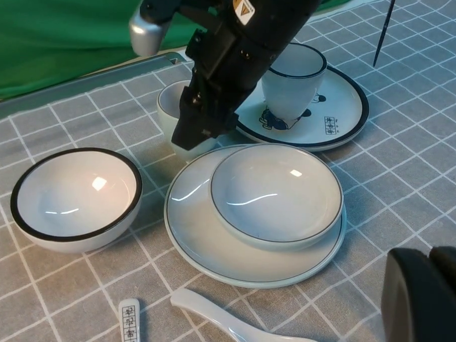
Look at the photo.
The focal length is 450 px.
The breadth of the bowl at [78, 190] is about 11.3 cm.
